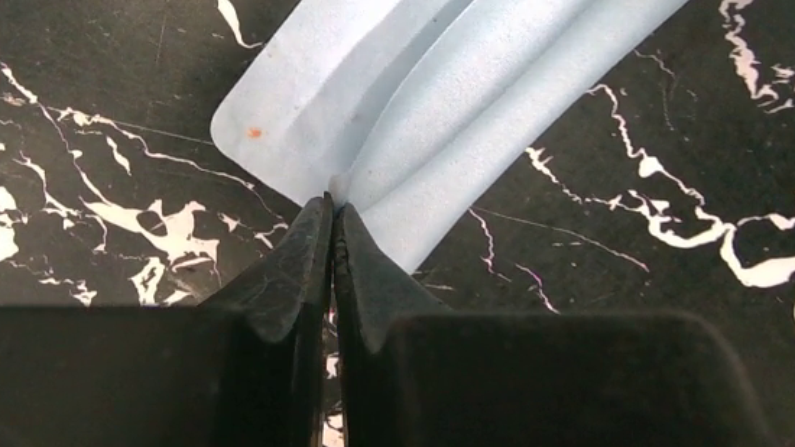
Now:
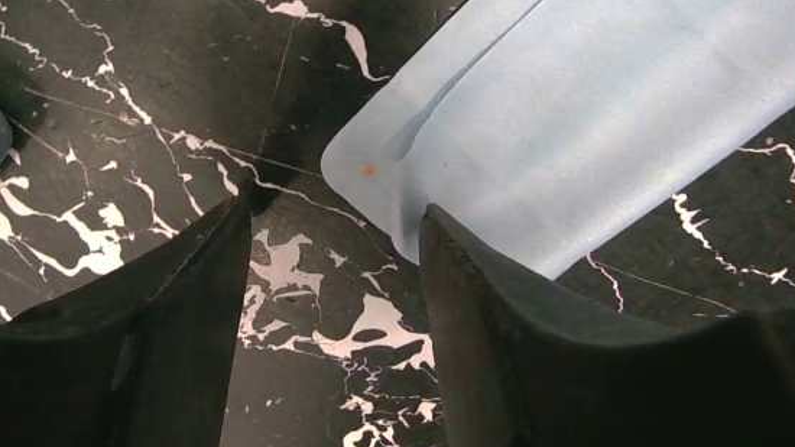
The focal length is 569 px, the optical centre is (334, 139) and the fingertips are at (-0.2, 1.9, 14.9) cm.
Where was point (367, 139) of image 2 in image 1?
[250, 103]
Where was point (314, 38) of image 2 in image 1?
[189, 10]
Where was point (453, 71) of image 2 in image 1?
[324, 33]
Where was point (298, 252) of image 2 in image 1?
[192, 219]
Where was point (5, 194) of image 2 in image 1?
out of view
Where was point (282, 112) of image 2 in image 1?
[165, 83]
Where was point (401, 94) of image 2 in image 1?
[277, 58]
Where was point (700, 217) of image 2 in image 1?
[545, 155]
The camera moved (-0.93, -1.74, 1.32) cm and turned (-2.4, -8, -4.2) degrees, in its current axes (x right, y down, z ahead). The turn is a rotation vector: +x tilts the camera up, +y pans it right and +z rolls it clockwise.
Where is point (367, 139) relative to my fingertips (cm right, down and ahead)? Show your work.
In image 1: (250, 103)
Lens distortion: small
With the camera's turn undone = (250, 103) rotated by (2.4, 8, 4.2) degrees = (334, 76)
Parallax in y = 76 - 139 = -63 px
Pixels from centre = 76 - 139 = -63 px
Depth = (focal length * move down - pixels from centre * move ahead) / parallax = (569 * (-1.74) - (-63) * 1.32) / (-63) = (-990.06 - (-83.16)) / (-63) = -906.9 / (-63) = 14.4 cm
Right of the camera = (x - centre x) * depth / focal length = (367 - 334) * 14.4 / 569 = 0.8 cm
Down from the camera = (y - centre y) * depth / focal length = (139 - 139) * 14.4 / 569 = 0.0 cm
From the fingertips = (right, down, depth) - fingertips = (0.8, 0.0, 14.4) - (-0.2, 1.9, 14.9) = (1.0, -1.9, -0.5) cm
Between the fingers? maybe
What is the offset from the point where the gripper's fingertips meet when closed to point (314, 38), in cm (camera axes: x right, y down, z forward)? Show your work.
In image 1: (189, 10)
Lens distortion: small
With the camera's turn undone = (189, 10) rotated by (2.4, 8, 4.2) degrees = (281, -19)
Parallax in y = -19 - 38 = -57 px
Pixels from centre = -19 - 139 = -158 px
Depth = (focal length * move down - pixels from centre * move ahead) / parallax = (569 * (-1.74) - (-158) * 1.32) / (-57) = (-990.06 - (-208.56)) / (-57) = -781.5 / (-57) = 13.7 cm
Right of the camera = (x - centre x) * depth / focal length = (314 - 334) * 13.7 / 569 = -0.5 cm
Down from the camera = (y - centre y) * depth / focal length = (38 - 139) * 13.7 / 569 = -2.4 cm
From the fingertips = (right, down, depth) - fingertips = (-0.5, -2.4, 13.7) - (-0.2, 1.9, 14.9) = (-0.3, -4.3, -1.2) cm
Between the fingers? no
